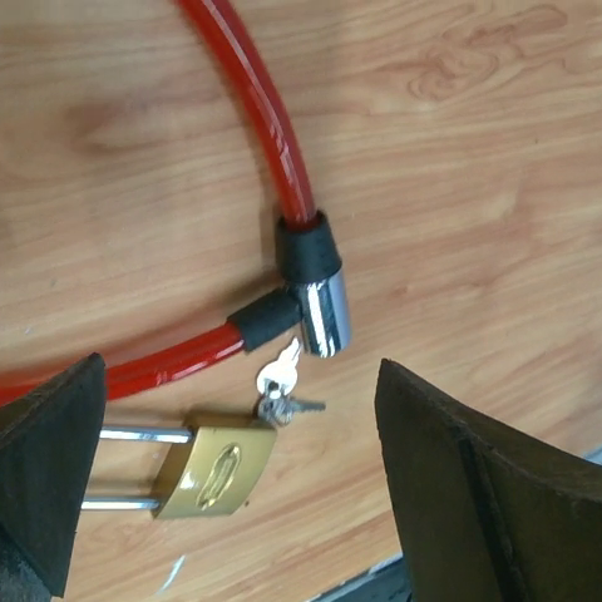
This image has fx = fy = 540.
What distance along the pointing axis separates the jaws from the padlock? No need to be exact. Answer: The padlock: 16 mm.
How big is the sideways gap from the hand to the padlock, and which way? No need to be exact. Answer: For the padlock: 14 mm left.
